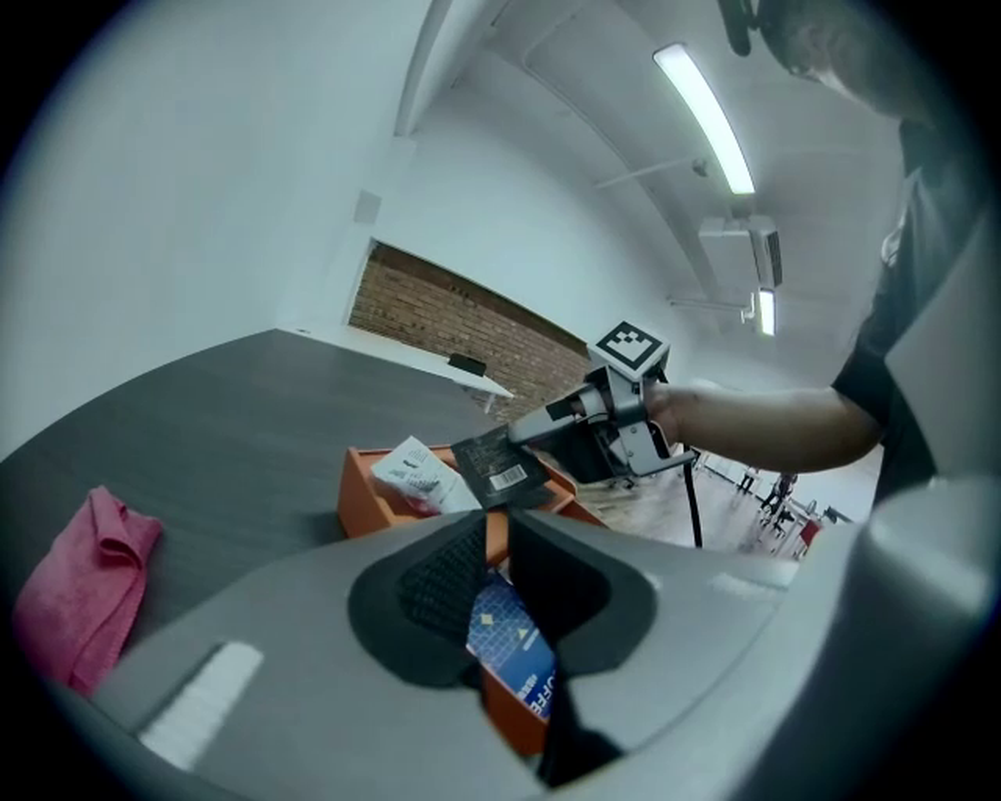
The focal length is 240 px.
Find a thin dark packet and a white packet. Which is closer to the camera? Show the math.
Thin dark packet: pixel (498, 471), depth ≈ 22.2 cm
White packet: pixel (432, 488), depth ≈ 15.8 cm
Depths: 15.8 < 22.2
Closer to the camera: white packet
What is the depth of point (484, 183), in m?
1.395
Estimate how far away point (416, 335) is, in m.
1.739
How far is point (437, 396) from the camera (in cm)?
71.0
